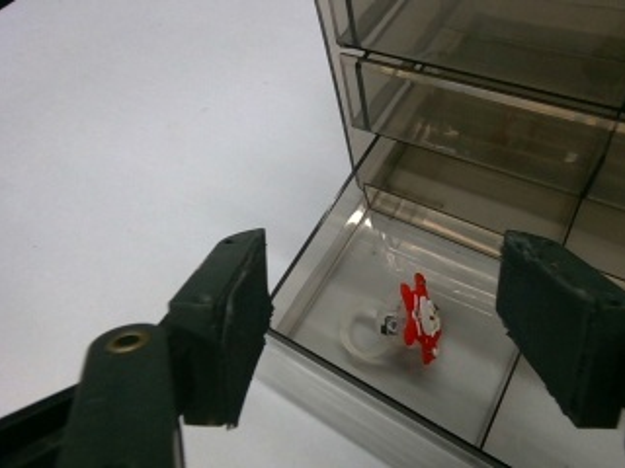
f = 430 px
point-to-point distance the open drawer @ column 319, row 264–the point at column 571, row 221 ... 9.7cm
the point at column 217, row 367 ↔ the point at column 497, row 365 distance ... 10.3cm
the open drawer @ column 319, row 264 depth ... 16.6cm
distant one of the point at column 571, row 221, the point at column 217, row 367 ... the point at column 571, row 221
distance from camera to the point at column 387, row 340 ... 14.8cm
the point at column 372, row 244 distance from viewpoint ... 16.8cm
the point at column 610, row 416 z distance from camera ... 6.6cm
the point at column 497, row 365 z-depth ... 13.5cm
